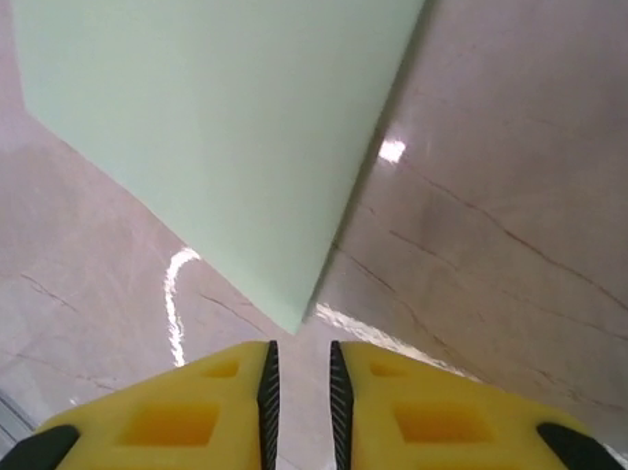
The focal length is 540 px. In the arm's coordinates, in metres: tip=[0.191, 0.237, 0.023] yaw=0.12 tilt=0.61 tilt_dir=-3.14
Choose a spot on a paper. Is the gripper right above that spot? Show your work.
Paper: pixel (232, 13)
Spot straight below the gripper: (342, 327)
Offset right in the picture ~ -0.021 m
Offset up in the picture ~ 0.057 m
Picture right, in the arm's axes = (cos(yaw), sin(yaw)) = (cos(0.12), sin(0.12)) = (0.993, 0.120)
Picture up, in the arm's axes = (-sin(yaw), cos(yaw)) = (-0.120, 0.993)
Move = offset right * picture right + offset up * picture up = -0.021 * (0.993, 0.120) + 0.057 * (-0.120, 0.993) = (-0.028, 0.054) m
Target = tip + move = (0.191, 0.237) + (-0.028, 0.054) = (0.163, 0.291) m
Distance to move = sqrt((-0.028)**2 + 0.054**2) = 0.061 m
Lined up (within 0.02 m)? 0.061 >= 0.02, so no
